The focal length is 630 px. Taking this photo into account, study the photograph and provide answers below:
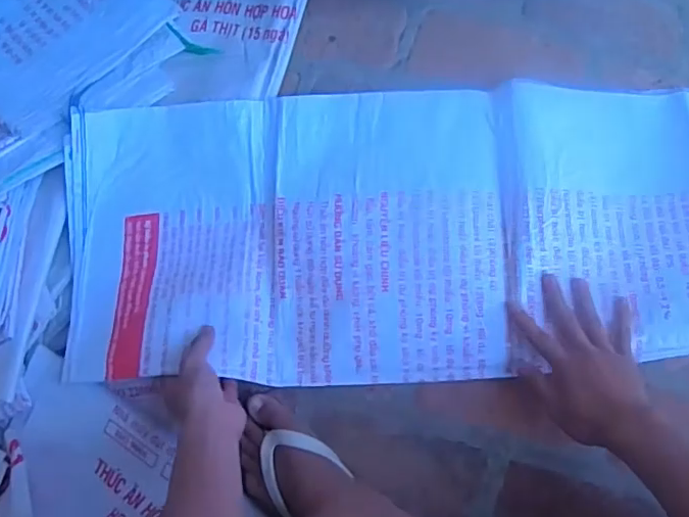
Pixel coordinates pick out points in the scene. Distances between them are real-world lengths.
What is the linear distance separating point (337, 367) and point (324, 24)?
438 mm

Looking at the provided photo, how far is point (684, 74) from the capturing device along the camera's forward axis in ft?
2.283

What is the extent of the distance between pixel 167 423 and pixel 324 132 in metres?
0.374

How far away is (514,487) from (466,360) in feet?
0.484

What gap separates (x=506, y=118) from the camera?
0.686 metres

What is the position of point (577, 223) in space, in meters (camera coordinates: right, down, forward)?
(0.248, -0.045, 0.645)

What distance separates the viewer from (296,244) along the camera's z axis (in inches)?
27.42

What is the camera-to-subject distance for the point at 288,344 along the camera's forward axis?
0.683 meters

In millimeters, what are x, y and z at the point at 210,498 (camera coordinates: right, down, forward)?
(-108, 182, 456)

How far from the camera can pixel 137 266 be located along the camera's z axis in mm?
724

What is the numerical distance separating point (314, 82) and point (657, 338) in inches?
19.66

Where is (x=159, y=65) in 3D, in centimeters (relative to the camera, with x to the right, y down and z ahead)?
(-24.1, -25.9, 77.0)

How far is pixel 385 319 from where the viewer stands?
2.145ft

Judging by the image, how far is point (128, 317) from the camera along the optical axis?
27.11 inches

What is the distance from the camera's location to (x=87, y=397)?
0.680m

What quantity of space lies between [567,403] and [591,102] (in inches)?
13.97

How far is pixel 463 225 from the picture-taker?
659mm
